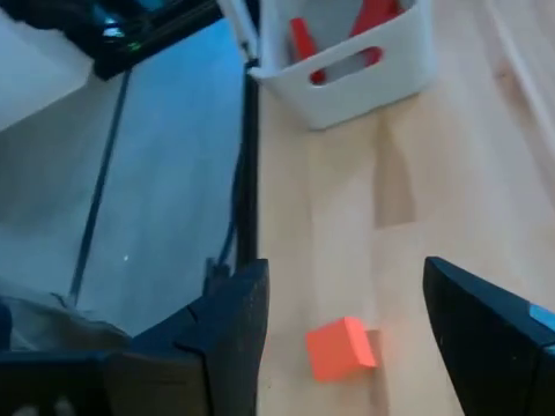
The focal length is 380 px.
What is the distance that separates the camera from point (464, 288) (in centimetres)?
7.9

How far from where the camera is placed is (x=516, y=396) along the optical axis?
0.200ft

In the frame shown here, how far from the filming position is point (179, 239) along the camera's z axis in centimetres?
142.2

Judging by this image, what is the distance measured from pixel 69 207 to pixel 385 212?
1.966 metres

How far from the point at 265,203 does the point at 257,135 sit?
0.270ft

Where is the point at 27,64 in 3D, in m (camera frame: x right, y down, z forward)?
(-1.510, -0.874, 2.414)

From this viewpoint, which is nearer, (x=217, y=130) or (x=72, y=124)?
(x=217, y=130)

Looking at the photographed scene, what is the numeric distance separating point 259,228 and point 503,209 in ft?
0.620

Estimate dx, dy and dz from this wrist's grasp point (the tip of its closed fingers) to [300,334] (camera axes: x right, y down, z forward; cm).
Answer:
(-0.5, 7.2, 15.9)

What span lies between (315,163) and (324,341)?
156 millimetres

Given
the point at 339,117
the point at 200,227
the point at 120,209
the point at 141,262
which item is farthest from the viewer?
the point at 120,209

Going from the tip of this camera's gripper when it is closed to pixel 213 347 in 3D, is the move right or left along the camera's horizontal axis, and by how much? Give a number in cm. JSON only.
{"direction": "left", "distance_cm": 3.2}

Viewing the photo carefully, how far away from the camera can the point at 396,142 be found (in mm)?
293

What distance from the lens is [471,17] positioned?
305mm

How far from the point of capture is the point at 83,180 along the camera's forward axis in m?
1.961

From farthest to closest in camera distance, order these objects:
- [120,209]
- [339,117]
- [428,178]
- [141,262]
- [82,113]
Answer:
[82,113]
[120,209]
[141,262]
[339,117]
[428,178]

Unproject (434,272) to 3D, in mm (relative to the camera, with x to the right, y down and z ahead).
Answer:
(40, 16, 92)

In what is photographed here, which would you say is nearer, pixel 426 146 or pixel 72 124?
pixel 426 146

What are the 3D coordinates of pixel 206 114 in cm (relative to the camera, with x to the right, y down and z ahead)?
(-29.1, -38.7, 159.4)

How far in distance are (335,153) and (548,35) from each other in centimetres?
18.5

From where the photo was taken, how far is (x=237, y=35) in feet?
1.429

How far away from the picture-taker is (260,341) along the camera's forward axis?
0.307 feet

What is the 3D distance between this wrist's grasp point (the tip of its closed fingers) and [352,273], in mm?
164

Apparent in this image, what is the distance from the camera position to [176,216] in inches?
58.24

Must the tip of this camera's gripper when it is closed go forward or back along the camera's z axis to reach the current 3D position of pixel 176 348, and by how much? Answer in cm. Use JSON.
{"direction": "back", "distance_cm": 4.7}

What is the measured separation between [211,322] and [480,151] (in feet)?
0.818

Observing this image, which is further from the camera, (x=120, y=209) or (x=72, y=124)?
(x=72, y=124)
